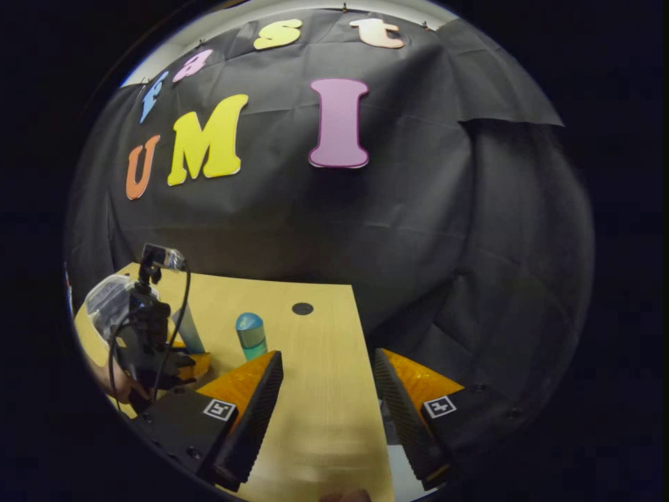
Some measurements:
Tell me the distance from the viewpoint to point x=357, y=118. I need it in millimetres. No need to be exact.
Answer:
524
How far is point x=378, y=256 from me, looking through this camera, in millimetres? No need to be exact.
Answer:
696
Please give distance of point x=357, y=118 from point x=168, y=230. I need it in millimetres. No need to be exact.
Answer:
780
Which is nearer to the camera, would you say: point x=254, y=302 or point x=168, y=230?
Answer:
point x=254, y=302
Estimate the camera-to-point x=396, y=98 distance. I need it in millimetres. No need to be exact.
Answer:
523
